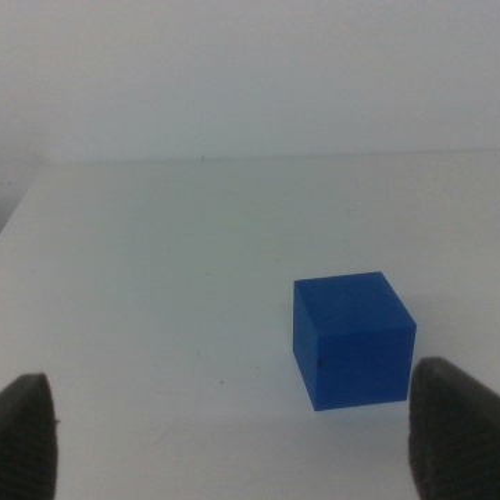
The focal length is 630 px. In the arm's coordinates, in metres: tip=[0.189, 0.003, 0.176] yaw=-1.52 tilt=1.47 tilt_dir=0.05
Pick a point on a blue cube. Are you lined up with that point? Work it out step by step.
Blue cube: at (353, 324)
Going straight down, the gripper lands: below the picture
Offset right in the picture ≈ 0.060 m
Offset up in the picture ≈ 0.164 m
Picture right, in the arm's axes = (cos(yaw), sin(yaw)) = (cos(-1.52), sin(-1.52)) = (0.051, -0.999)
Picture up, in the arm's axes = (-sin(yaw), cos(yaw)) = (0.999, 0.051)
Move = offset right * picture right + offset up * picture up = 0.060 * (0.051, -0.999) + 0.164 * (0.999, 0.051) = (0.167, -0.052) m
Goal = tip + move = (0.189, 0.003) + (0.167, -0.052) = (0.356, -0.049) m
Length of the move = sqrt(0.167^2 + (-0.052)^2) = 0.175 m
Lined up (within 0.02 m)? 0.175 >= 0.02, so no
